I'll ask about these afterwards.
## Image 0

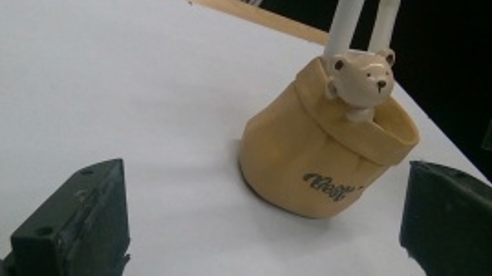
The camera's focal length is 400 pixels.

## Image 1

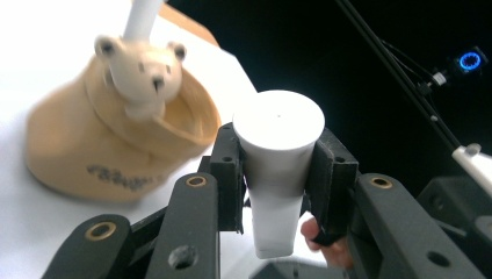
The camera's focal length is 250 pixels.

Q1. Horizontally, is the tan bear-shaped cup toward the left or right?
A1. left

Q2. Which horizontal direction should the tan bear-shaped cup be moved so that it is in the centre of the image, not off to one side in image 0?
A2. left

